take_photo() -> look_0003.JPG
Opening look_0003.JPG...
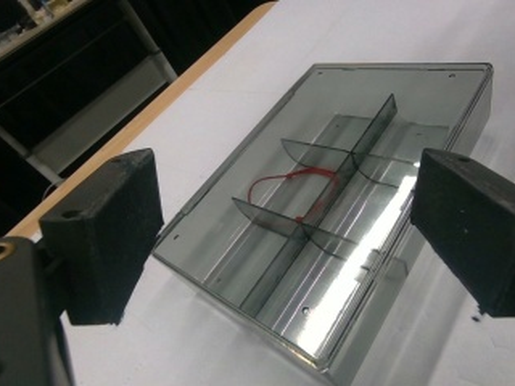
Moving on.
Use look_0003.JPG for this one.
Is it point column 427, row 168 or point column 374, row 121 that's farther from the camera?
point column 374, row 121
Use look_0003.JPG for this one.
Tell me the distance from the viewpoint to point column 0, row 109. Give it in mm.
1358 mm
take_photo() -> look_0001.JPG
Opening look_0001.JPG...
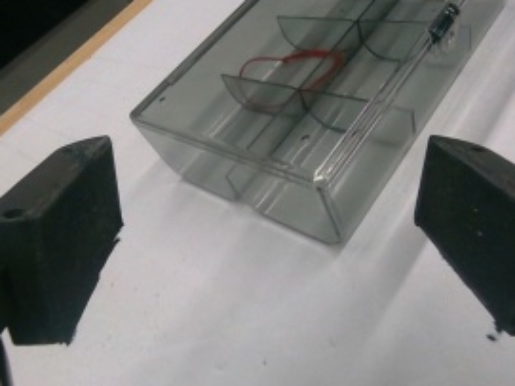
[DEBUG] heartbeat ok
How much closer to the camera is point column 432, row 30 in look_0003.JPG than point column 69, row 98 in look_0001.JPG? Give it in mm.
50 mm
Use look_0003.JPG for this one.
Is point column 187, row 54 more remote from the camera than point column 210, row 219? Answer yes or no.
yes
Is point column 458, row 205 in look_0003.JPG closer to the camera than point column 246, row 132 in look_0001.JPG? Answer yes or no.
yes
